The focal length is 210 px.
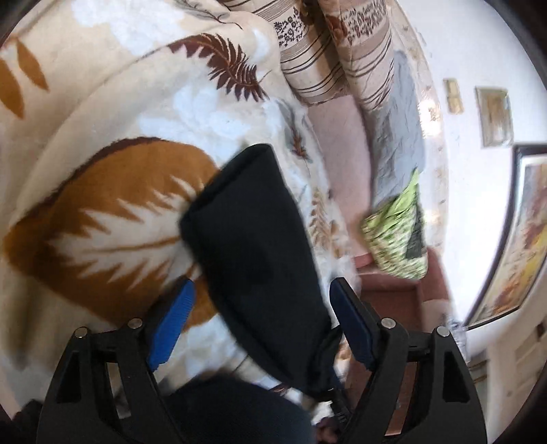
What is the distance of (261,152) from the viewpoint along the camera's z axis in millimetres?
179

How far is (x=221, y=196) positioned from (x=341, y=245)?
1.839 ft

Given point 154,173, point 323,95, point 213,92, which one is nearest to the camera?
point 154,173

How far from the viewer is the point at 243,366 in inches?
5.96

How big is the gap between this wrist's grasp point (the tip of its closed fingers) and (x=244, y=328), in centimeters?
4.8

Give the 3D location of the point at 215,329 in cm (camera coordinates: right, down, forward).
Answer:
(-3.1, 7.1, 12.6)

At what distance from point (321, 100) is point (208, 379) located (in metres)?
0.538

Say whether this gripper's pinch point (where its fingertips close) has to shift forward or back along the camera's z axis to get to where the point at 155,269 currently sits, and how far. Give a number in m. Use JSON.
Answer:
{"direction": "back", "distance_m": 0.040}

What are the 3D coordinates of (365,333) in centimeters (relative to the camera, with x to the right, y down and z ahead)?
(4.2, 4.4, 6.9)

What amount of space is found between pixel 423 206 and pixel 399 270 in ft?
1.276

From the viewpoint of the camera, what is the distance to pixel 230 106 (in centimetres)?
16.9

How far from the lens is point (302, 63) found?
297 millimetres

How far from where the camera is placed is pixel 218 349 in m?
0.128

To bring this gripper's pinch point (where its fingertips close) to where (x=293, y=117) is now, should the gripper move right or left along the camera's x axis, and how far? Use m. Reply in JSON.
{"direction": "right", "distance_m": 0.055}

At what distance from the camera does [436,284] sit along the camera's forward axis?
74.2 cm

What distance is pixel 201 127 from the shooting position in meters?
0.132

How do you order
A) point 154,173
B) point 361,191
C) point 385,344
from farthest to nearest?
point 361,191 > point 154,173 > point 385,344

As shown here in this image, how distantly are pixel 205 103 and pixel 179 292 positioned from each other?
13.3cm

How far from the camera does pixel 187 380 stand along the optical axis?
9.9cm

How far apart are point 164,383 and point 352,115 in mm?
733

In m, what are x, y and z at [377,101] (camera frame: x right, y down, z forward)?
(0.245, -0.257, 0.341)

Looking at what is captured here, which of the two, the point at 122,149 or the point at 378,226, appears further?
the point at 378,226

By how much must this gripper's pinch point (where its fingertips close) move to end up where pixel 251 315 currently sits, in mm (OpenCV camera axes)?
(-8, 33, 15)

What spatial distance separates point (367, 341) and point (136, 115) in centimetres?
14.3

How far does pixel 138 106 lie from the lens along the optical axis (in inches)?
2.96

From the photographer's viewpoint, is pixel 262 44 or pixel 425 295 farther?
pixel 425 295
